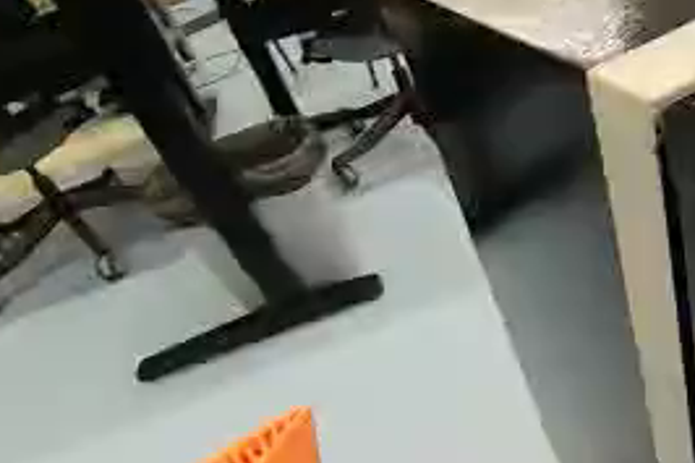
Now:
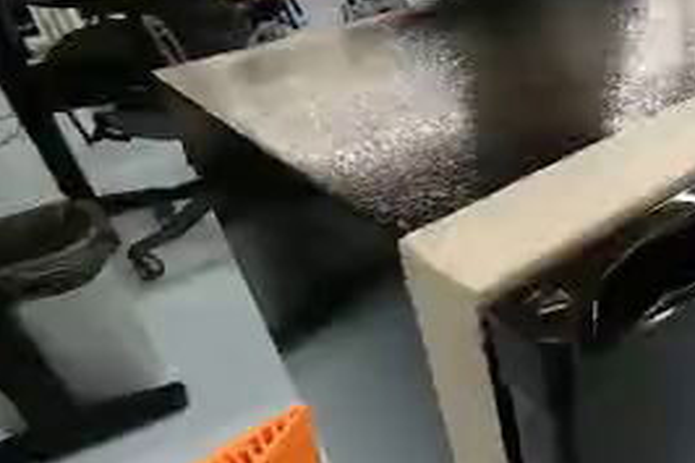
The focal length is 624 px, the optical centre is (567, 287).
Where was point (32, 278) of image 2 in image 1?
[266, 180]
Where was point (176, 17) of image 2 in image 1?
out of view
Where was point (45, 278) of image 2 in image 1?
[275, 180]
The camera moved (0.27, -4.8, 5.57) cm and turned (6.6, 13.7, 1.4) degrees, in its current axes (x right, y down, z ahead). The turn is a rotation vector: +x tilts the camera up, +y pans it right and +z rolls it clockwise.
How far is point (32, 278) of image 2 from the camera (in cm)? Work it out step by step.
In image 1: (266, 180)
Lens distortion: small
With the camera's turn undone = (266, 180) rotated by (-6.6, -13.7, -1.4) degrees = (57, 252)
Disparity in y = 252 - 278 = -26 px
Pixels from centre = 252 - 287 = -35 px
Depth = (focal length * move down - pixels from centre * move ahead) / disparity = (624 * (-4.8) - (-35) * 5.57) / (-26) = (-2995.2 - (-194.95)) / (-26) = -2800.25 / (-26) = 107.7 cm
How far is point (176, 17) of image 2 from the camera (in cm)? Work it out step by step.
In image 1: out of view, so can't triangulate
Depth by eye: about 127.5 cm
